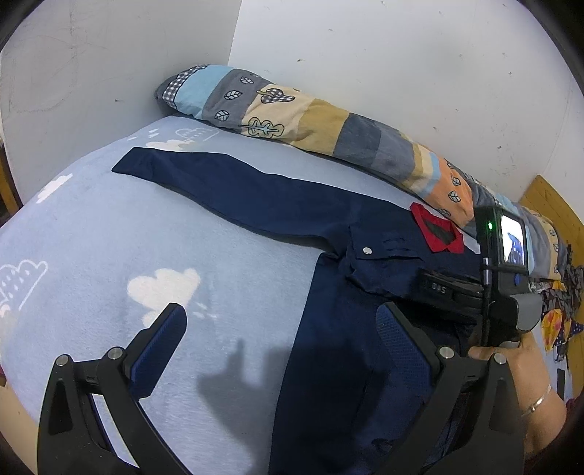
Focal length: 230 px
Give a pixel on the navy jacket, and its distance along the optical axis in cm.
(329, 329), 22.6 centimetres
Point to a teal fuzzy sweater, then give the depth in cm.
I can't answer that: there isn't a teal fuzzy sweater in the photo.
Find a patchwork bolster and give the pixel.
(329, 124)
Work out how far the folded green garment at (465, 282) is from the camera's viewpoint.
I can't tell, because I don't see any folded green garment.
